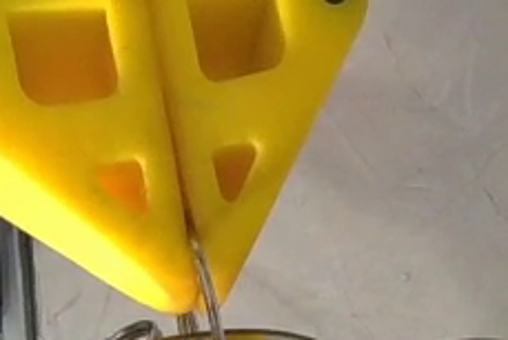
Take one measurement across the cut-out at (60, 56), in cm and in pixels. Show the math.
Physical size ~ 1.0 cm
Opposite edges: (17, 58), (112, 55)
Size in pixels = sqrt((112 - 17)**2 + (58 - 55)**2) = 95 px
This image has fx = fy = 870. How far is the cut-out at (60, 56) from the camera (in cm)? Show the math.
Distance from the camera = focal length * physical size / size in pixels = 870 * 1.0 / 95 = 9.2 cm
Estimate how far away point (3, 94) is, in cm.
8.8
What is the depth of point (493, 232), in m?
0.423
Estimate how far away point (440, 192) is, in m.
0.439
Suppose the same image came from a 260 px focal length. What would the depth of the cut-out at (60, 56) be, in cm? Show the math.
Distance from the camera = focal length * physical size / size in pixels = 260 * 1.0 / 95 = 2.7 cm
